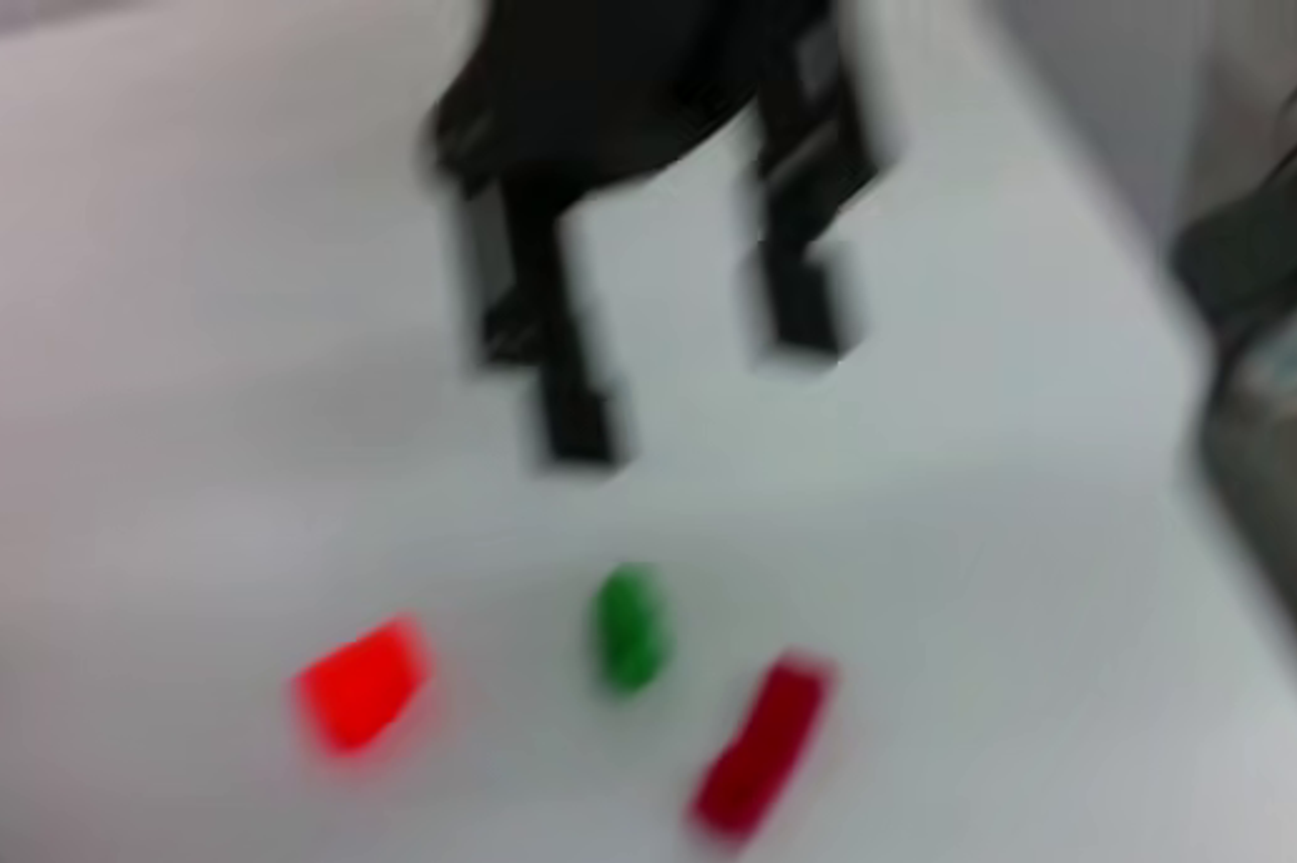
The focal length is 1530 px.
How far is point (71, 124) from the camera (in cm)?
61.8
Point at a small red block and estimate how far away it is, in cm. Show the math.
Location: (362, 688)
Opposite edges: (313, 721), (424, 654)
Span in pixels = √((424 − 313)² + (721 − 654)²) = 130 px
Actual span ≈ 3.5 cm
Depth = focal length × actual span / span in pixels = 1530 × 3.5 / 130 = 41.2 cm
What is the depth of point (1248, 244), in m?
1.509
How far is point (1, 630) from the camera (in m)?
0.437
